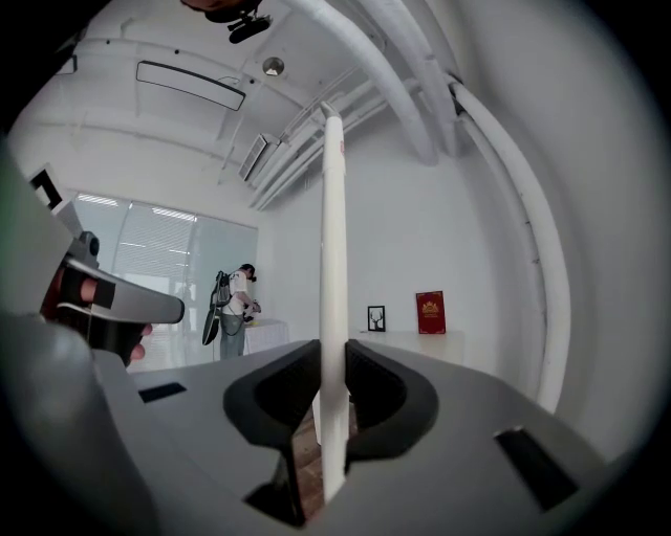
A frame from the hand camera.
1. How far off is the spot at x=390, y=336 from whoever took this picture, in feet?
3.2 feet
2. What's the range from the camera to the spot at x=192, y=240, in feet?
6.1 feet
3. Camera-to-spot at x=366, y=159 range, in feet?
4.8 feet
